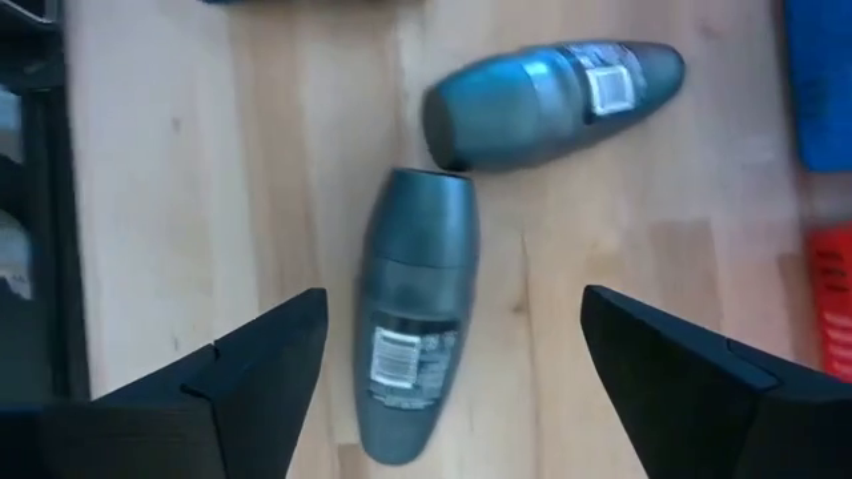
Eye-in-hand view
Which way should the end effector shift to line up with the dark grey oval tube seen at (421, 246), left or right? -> The dark grey oval tube seen at (421, 246)? left.
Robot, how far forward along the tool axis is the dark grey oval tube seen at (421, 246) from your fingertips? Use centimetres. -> Still 3.9 centimetres.
